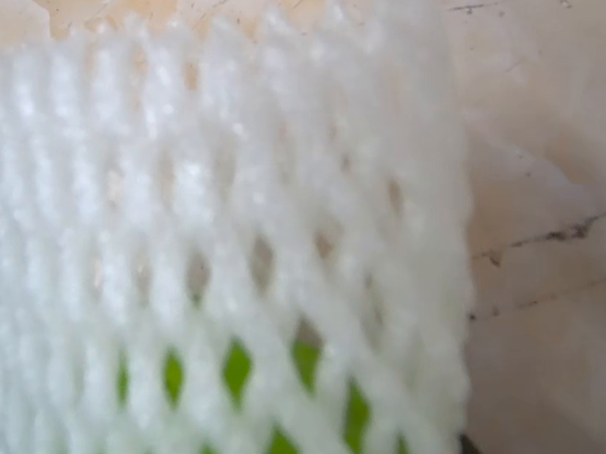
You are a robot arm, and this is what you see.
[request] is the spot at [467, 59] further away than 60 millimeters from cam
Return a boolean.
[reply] true
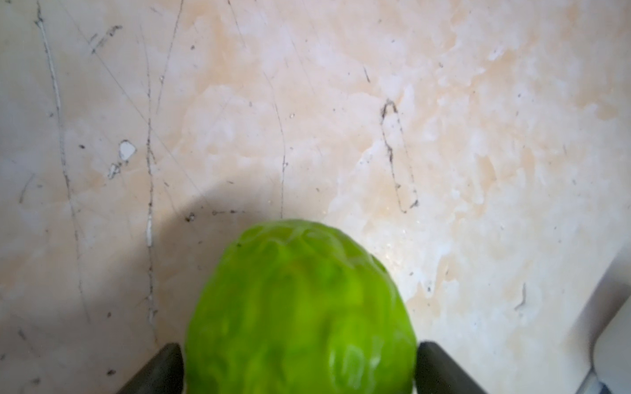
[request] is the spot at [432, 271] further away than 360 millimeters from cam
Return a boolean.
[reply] false
